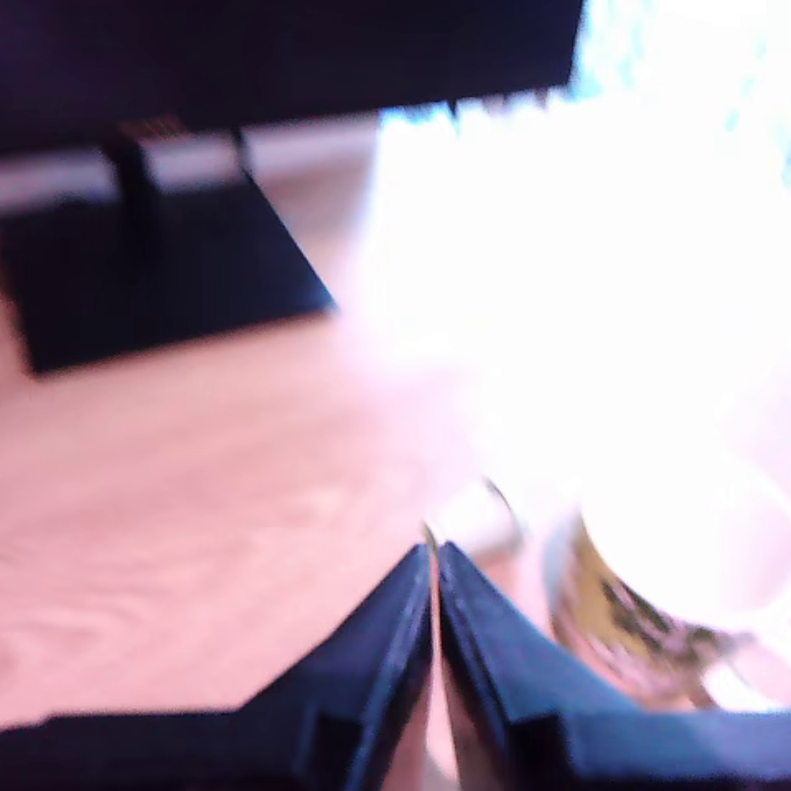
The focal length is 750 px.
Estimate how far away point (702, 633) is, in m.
0.254
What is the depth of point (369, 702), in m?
0.081
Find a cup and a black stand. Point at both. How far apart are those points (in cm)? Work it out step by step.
Cup: at (691, 561), depth: about 31.6 cm
Black stand: at (145, 271), depth: about 46.2 cm
Difference across the image: about 31.4 cm
Depth difference = 46.2 - 31.6 = 14.6 cm
Distance = sqrt(difference across the image^2 + depth difference^2) = sqrt(31.4^2 + 14.6^2) = 34.6 cm
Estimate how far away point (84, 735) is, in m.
0.057
